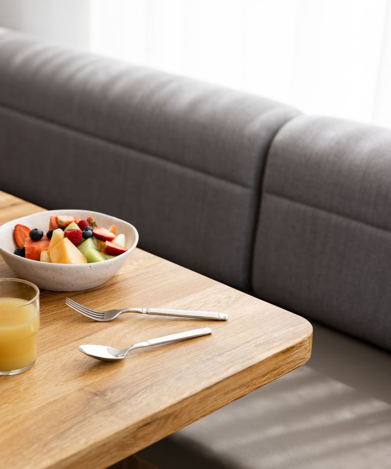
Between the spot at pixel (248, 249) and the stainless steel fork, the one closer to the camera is the stainless steel fork.
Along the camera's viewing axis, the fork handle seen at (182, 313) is one hundred nine centimetres out.
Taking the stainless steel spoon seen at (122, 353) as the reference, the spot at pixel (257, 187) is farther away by fifty-seven centimetres.
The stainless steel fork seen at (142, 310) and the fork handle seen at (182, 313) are five centimetres apart.
